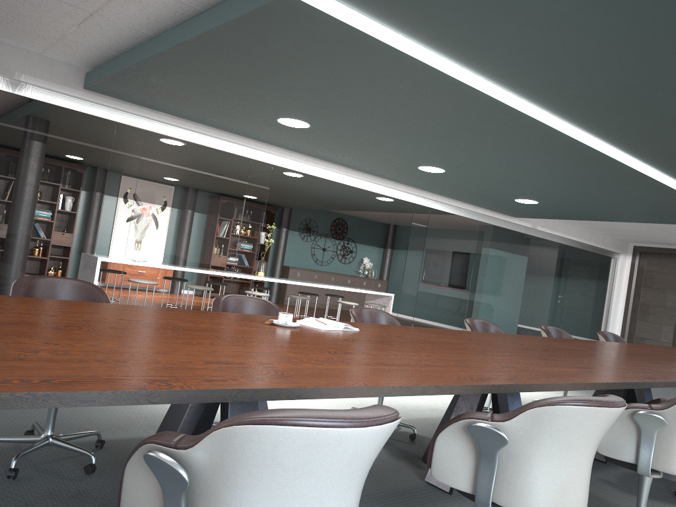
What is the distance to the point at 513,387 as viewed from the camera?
79.1 inches

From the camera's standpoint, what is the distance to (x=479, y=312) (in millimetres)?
7897

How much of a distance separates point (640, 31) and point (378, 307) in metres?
7.13

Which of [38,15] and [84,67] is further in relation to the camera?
[84,67]

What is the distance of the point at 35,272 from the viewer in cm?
442

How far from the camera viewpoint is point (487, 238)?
788cm

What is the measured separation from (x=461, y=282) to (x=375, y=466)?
15.7 feet

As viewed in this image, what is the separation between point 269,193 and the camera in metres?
9.96

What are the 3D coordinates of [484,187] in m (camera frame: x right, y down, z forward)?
(1.51, -0.67, 6.01)

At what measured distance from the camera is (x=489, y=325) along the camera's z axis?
4.74 meters

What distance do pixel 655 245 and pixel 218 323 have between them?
9562 millimetres

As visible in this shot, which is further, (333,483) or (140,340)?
(140,340)

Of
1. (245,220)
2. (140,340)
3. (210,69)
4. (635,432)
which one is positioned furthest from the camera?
(245,220)

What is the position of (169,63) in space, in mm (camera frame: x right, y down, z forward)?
(-988, -1115, 3428)

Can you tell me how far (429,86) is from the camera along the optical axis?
3.11 m

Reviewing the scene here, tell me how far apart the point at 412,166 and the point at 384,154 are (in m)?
0.43

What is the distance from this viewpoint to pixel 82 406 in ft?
3.64

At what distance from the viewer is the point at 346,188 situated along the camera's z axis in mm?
7733

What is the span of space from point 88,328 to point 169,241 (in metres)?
3.36

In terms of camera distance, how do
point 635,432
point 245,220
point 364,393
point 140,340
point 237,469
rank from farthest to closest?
point 245,220
point 635,432
point 140,340
point 364,393
point 237,469

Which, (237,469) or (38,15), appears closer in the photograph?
(237,469)

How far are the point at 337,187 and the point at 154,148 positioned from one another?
329 cm

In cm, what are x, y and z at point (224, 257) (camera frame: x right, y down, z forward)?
(-105, 4, 541)
